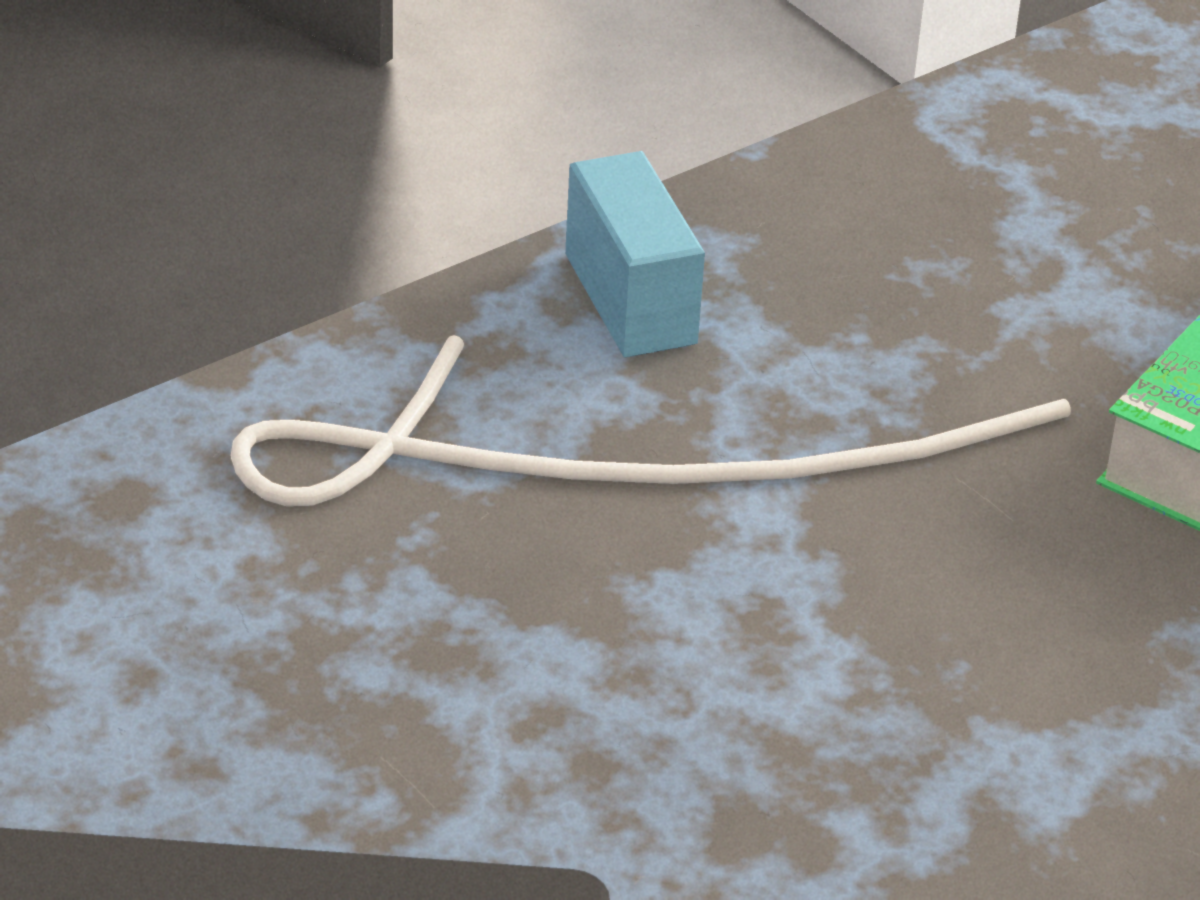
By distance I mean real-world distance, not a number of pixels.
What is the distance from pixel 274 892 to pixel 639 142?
1639mm

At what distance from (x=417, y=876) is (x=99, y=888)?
7.0 centimetres

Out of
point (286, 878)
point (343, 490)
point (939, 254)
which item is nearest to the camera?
point (286, 878)

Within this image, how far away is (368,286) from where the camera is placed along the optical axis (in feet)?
7.322

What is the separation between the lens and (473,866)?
77.0 centimetres

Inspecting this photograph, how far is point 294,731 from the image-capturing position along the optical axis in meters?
0.817

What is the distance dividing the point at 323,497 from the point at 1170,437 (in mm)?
216

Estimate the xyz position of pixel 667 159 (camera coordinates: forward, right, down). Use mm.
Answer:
(2355, 46, -198)

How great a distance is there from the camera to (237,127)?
2.361 meters

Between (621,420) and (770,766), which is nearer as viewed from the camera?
(770,766)

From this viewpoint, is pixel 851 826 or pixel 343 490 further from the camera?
pixel 343 490

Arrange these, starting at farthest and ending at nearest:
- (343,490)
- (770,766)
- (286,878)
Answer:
(343,490), (770,766), (286,878)

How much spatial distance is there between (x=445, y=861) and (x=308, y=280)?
58.45 inches

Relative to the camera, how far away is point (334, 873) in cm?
76.7

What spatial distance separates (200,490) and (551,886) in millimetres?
171

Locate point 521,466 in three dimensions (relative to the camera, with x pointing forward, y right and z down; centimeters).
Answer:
(88.9, -2.0, 0.4)

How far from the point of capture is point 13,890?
2.490ft

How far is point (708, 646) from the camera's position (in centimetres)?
84.6

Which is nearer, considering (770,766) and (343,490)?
(770,766)

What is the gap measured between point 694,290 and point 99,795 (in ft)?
0.736

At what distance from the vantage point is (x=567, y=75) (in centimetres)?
242.7

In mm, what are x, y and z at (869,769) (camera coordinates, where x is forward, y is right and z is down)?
(816, 64, 76)

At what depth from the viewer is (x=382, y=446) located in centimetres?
89.1
